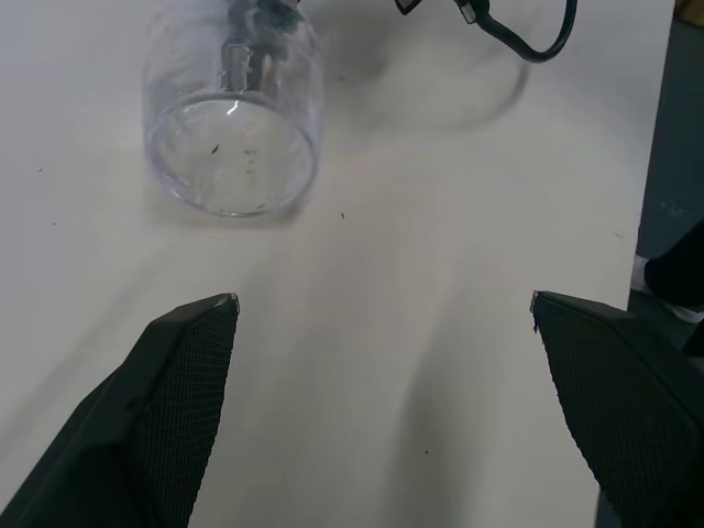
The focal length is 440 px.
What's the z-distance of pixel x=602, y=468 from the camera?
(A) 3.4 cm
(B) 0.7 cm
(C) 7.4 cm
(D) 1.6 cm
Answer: C
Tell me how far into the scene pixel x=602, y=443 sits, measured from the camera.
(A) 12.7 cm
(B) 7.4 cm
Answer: B
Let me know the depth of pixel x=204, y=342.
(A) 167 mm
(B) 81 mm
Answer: B
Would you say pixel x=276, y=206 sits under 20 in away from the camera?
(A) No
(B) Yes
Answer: B
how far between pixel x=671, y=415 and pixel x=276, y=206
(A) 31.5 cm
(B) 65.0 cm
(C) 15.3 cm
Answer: C
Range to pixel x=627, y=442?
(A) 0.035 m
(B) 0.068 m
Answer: B
